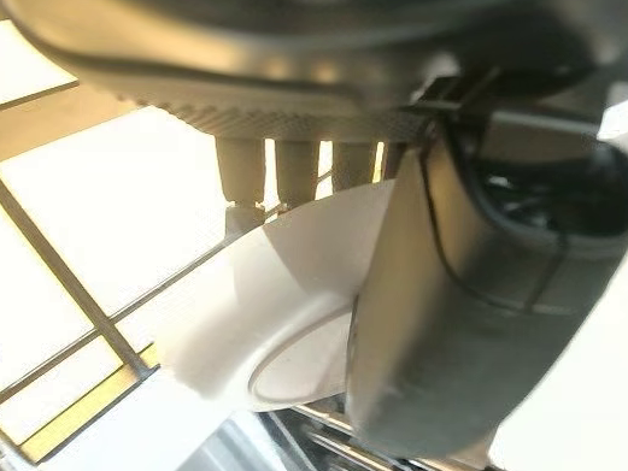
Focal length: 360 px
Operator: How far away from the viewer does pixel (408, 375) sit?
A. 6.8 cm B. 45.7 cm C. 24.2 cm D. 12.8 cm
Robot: A
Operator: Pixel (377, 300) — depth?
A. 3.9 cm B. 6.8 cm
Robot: B
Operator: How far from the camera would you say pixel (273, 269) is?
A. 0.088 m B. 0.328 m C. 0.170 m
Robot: A
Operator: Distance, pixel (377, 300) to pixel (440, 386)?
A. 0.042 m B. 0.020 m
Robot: B
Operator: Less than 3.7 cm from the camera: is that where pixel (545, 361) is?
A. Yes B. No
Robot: B
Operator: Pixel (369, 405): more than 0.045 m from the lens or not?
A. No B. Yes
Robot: B
